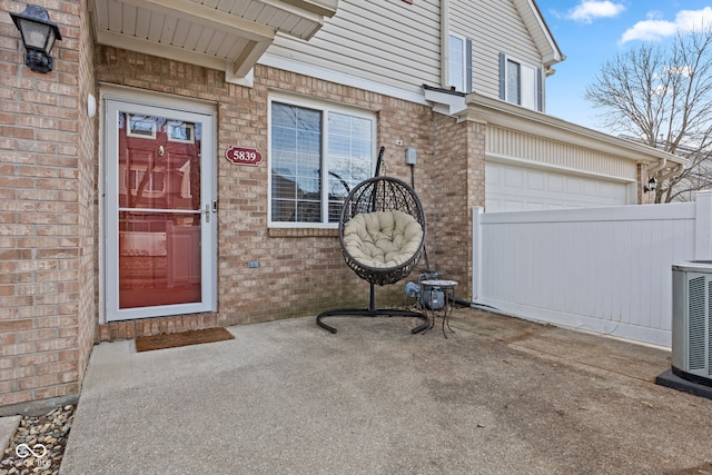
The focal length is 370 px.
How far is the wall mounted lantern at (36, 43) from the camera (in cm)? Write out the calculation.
Endpoints: (29, 4), (50, 71)
Actual size ≈ 36.0 cm
Size in pixels = sqrt((50 - 29)^2 + (71 - 4)^2) = 70 px
Depth = focal length * actual size / size in pixels = 370 * 36.0 / 70 = 190.3 cm
